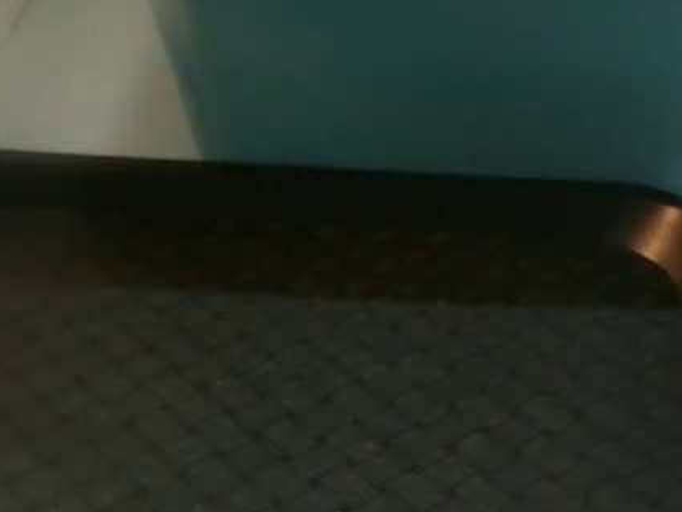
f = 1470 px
Operator: depth of the spot at pixel (x=85, y=183)
Robot: That's 406 mm.
Operator: The spot at pixel (x=360, y=17) — depth?
Robot: 366 mm or so.
Operator: Along the viewing direction, how far away is the spot at pixel (x=676, y=251)?
Robot: It's 384 mm away.
